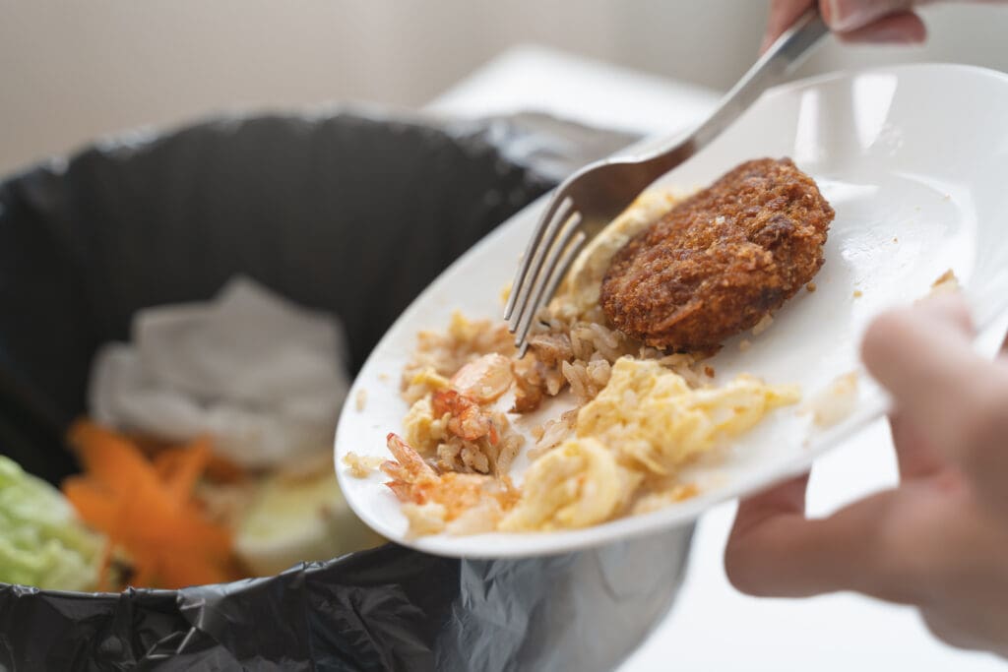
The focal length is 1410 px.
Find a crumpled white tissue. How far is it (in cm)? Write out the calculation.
Pixel: (226, 376)
Endpoints: (92, 374), (347, 380)
Size in the image = √((347 − 92)² + (380 − 374)²) = 255 px
Real size ≈ 13.6 cm
Distance from the camera = focal length × real size / size in the image = 1410 × 13.6 / 255 = 75.2 cm
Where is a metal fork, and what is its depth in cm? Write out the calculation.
Pixel: (631, 179)
Endpoints: (504, 309), (822, 19)
Size in the image = √((822 − 504)² + (309 − 19)²) = 430 px
Real size ≈ 14.2 cm
Distance from the camera = focal length × real size / size in the image = 1410 × 14.2 / 430 = 46.6 cm
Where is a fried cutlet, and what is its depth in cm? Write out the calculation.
Pixel: (719, 259)
Endpoints: (614, 326), (820, 195)
Size in the image = √((820 − 614)² + (326 − 195)²) = 244 px
Real size ≈ 7.2 cm
Distance from the camera = focal length × real size / size in the image = 1410 × 7.2 / 244 = 41.6 cm
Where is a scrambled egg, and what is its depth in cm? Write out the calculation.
Pixel: (635, 442)
Endpoints: (500, 526), (794, 387)
Size in the image = √((794 − 500)² + (526 − 387)²) = 325 px
Real size ≈ 8.9 cm
Distance from the camera = focal length × real size / size in the image = 1410 × 8.9 / 325 = 38.6 cm
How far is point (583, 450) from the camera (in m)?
0.386
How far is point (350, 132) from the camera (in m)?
0.716
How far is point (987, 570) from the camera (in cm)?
35.5
